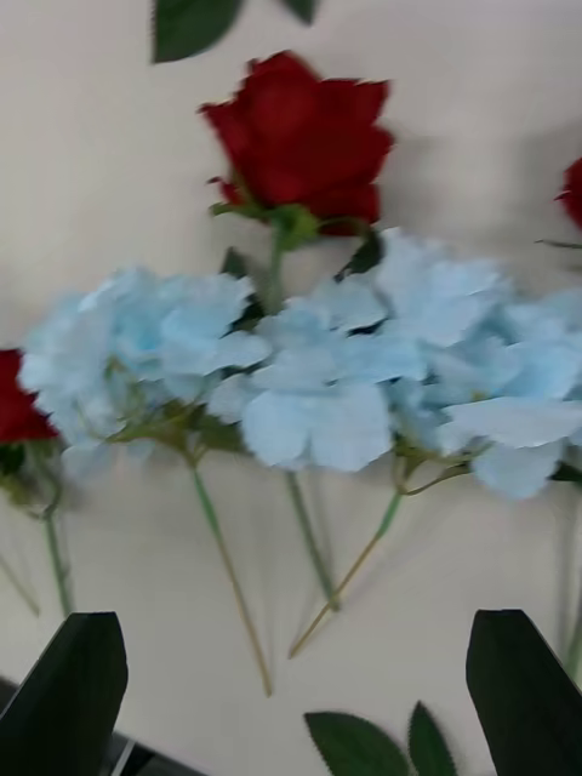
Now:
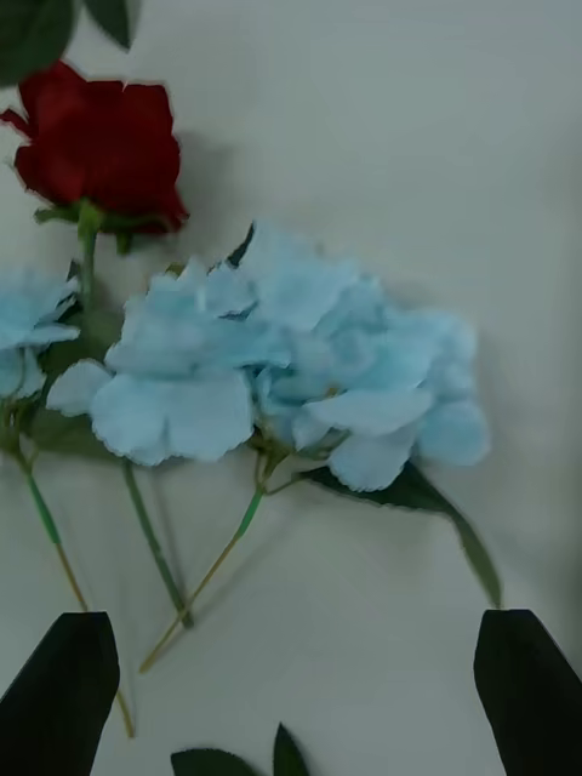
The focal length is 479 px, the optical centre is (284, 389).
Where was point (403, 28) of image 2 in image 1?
out of view
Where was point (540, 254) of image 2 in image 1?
out of view
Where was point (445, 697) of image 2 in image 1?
out of view
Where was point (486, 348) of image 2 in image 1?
out of view
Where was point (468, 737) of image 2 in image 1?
out of view
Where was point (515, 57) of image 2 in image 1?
out of view
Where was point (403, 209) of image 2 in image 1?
out of view
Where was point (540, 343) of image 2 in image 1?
out of view
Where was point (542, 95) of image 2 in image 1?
out of view
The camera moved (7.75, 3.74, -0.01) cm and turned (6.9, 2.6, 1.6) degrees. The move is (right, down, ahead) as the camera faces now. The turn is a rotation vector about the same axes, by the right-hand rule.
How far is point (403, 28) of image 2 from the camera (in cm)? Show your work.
In image 1: out of view, so can't triangulate
Estimated depth ≈ 21.3 cm
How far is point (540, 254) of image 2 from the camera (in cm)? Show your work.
In image 1: out of view, so can't triangulate
Estimated depth ≈ 20.5 cm
